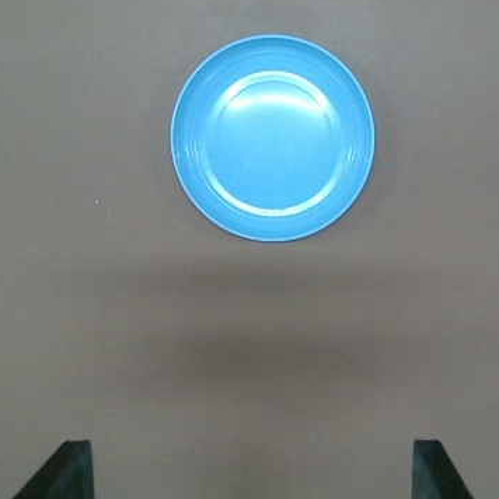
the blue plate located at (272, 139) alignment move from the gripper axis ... left by 0.7 centimetres, up by 13.6 centimetres
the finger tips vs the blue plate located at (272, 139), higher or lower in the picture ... lower
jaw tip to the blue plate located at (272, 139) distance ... 41.6 centimetres
